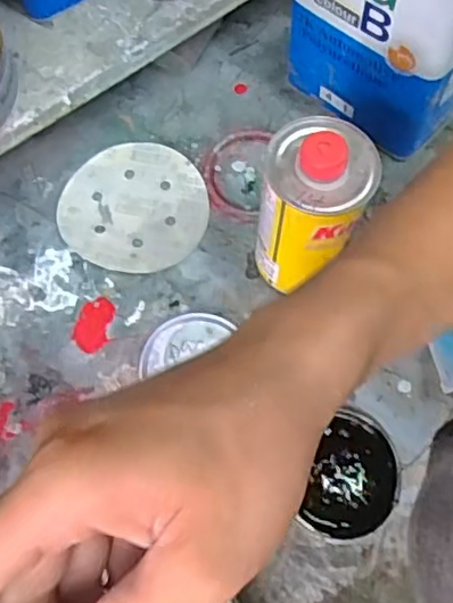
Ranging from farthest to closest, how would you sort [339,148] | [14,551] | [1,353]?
[1,353] → [339,148] → [14,551]

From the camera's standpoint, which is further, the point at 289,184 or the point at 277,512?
the point at 289,184

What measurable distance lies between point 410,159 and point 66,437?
552 millimetres

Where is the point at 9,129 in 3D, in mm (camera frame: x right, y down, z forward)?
(-184, -146, 555)

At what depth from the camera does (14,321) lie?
0.623 meters

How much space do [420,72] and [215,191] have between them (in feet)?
0.737

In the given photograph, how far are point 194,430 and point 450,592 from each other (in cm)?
8.9

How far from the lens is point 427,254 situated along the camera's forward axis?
271 mm

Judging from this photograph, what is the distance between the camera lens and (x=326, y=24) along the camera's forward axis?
59.5 cm

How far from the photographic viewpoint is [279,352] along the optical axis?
24.5cm

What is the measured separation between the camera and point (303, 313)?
0.837ft

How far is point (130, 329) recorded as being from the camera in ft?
2.026

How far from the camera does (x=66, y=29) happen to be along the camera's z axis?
589 millimetres

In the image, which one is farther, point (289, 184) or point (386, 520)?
point (386, 520)

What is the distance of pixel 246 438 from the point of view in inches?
8.86

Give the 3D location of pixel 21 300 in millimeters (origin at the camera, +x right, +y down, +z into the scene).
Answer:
(-190, -2, 630)

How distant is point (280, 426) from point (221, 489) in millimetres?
28

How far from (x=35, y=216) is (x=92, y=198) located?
58 millimetres

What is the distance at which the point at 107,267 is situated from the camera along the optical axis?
632mm

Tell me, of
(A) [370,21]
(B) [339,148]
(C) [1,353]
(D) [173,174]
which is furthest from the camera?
(D) [173,174]

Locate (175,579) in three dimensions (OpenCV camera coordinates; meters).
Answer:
(-0.015, 0.080, 0.216)

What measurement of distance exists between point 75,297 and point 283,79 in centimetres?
32.3
